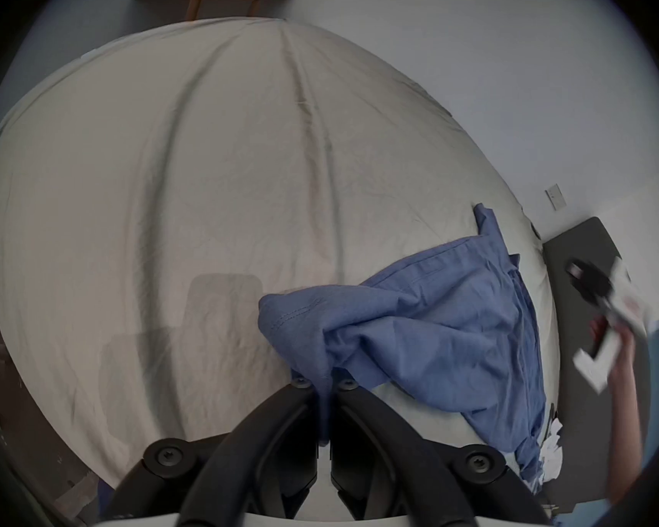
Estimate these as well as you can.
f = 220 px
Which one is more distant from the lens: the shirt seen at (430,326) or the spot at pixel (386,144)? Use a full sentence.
Checking the shirt seen at (430,326) against the spot at pixel (386,144), the farther from the camera turns out to be the spot at pixel (386,144).
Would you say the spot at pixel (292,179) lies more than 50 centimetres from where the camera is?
No.
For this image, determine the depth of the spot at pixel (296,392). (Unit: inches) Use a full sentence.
The spot at pixel (296,392) lies at roughly 3 inches from the camera.
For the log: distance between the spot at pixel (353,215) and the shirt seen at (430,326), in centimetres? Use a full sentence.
The straight-line distance between the spot at pixel (353,215) and the shirt seen at (430,326) is 13 centimetres.
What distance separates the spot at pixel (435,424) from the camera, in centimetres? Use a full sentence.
The depth of the spot at pixel (435,424) is 17 centimetres.
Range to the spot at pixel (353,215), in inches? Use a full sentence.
The z-distance from the camera to the spot at pixel (353,215) is 9 inches.
